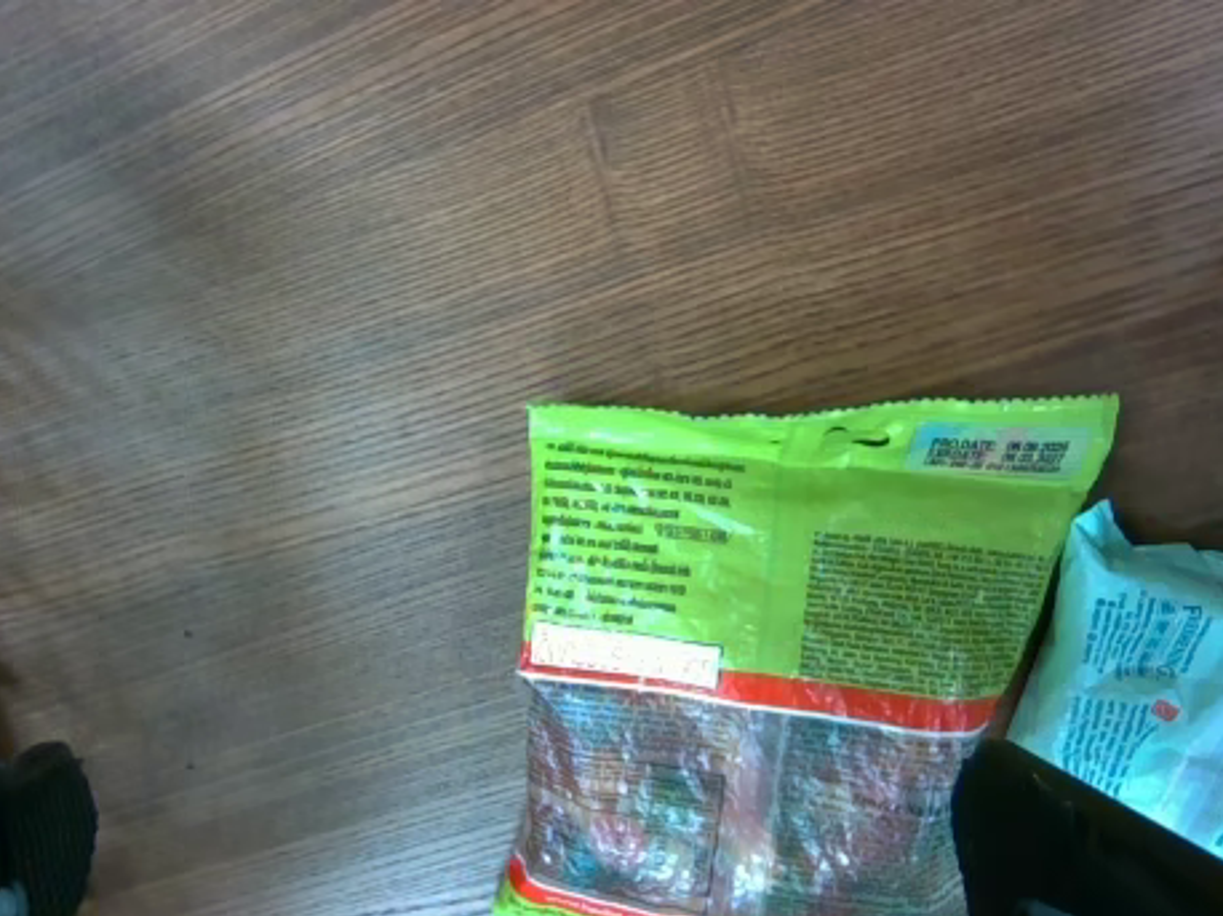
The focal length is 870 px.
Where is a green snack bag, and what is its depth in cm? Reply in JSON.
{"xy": [797, 562], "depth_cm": 22.0}
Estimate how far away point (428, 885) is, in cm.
27.7
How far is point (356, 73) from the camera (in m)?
0.248
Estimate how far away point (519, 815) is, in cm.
26.9
